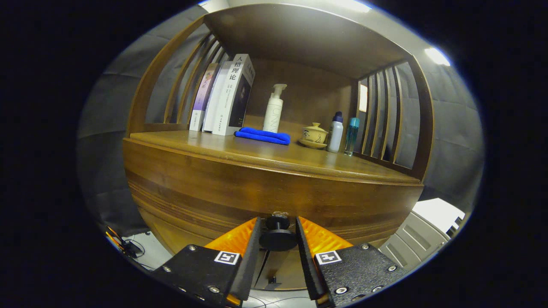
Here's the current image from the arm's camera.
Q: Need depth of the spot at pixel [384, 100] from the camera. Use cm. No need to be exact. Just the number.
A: 29
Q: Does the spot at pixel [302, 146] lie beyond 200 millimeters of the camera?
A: Yes
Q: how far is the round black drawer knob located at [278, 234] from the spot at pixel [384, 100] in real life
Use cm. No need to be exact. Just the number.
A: 47
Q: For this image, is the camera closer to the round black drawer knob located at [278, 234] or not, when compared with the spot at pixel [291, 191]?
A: Yes
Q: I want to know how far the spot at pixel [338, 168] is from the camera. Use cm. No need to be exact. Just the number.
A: 17
